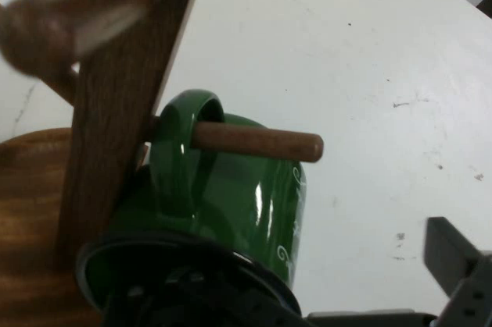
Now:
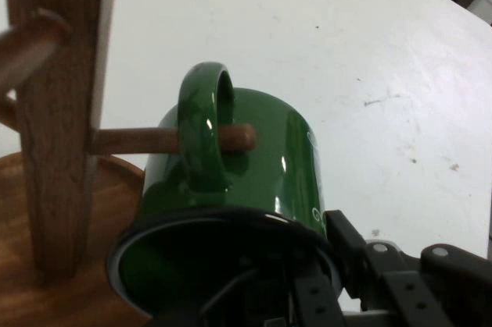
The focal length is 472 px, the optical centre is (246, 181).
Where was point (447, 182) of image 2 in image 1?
[471, 191]
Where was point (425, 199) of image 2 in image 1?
[450, 206]
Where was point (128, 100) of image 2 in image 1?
hidden
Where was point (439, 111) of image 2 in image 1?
[466, 119]
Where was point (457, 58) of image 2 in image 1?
[485, 69]
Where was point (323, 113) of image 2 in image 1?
[353, 111]
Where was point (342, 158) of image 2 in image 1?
[370, 158]
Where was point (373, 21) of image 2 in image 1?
[405, 24]
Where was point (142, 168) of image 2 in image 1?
hidden
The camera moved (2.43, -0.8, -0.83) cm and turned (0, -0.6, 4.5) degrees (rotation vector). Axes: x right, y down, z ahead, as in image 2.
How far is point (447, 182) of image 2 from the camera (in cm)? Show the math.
Same point in image 1: (471, 191)
Lens distortion: small
Corrected for the turn = (471, 191) rotated by (0, 0.6, -4.5) degrees = (477, 173)
Disparity in x = 477 - 447 = 30 px
Pixels from centre = 477 - 246 = 231 px
Depth = (focal length * move right - pixels from centre * move ahead) / disparity = (472 * 2.43 - 231 * (-0.83)) / 30 = (1146.96 - (-191.73)) / 30 = 1338.69 / 30 = 44.6 cm
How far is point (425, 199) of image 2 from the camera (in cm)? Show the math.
Same point in image 1: (450, 206)
Lens distortion: small
Corrected for the turn = (450, 206) rotated by (0, 0.6, -4.5) degrees = (457, 190)
Disparity in x = 457 - 425 = 32 px
Pixels from centre = 457 - 246 = 211 px
Depth = (focal length * move right - pixels from centre * move ahead) / disparity = (472 * 2.43 - 211 * (-0.83)) / 32 = (1146.96 - (-175.13)) / 32 = 1322.09 / 32 = 41.3 cm
